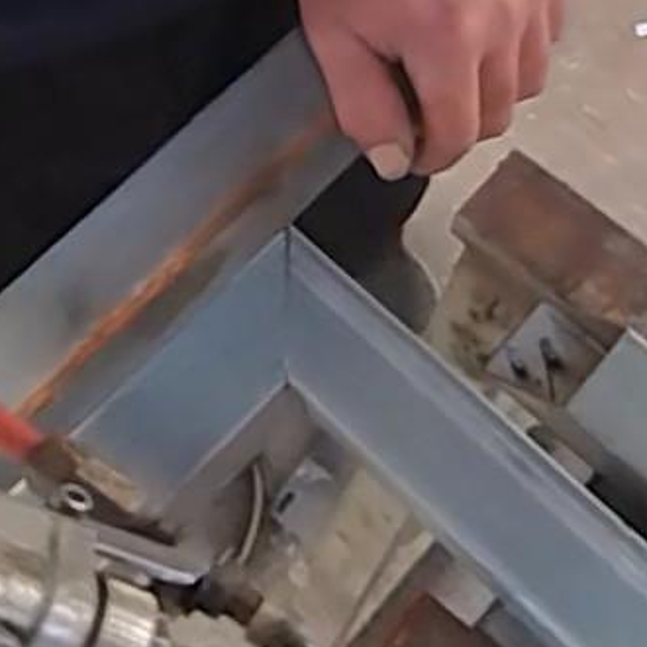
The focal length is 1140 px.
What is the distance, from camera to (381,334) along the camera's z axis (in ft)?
1.28

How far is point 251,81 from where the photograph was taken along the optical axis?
450 mm

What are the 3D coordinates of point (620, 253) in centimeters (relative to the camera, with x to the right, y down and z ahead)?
(14.2, -3.3, 53.5)

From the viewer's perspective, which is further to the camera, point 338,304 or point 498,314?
point 498,314

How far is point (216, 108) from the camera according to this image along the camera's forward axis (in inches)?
17.66

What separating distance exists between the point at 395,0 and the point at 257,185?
89mm

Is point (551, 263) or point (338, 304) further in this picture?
point (551, 263)

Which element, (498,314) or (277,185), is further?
(498,314)

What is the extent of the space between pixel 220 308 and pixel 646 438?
0.504 ft

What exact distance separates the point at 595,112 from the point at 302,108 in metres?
0.98

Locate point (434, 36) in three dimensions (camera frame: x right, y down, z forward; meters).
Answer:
(0.041, -0.108, 0.418)

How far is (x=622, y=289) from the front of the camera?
0.53m

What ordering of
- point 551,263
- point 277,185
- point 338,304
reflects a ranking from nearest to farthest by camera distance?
point 338,304, point 277,185, point 551,263

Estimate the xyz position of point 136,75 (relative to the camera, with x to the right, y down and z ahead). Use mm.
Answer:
(-90, -120, 551)

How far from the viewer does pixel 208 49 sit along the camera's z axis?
546mm

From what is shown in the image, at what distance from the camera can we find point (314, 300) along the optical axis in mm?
396

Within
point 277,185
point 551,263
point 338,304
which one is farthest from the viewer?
point 551,263

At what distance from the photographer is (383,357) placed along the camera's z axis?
386 millimetres

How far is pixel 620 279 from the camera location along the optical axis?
1.749ft

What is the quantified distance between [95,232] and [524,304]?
0.23 metres

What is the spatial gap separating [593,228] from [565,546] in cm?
21.7

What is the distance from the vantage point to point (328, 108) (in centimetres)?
45.0

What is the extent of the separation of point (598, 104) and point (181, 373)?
1.08 metres
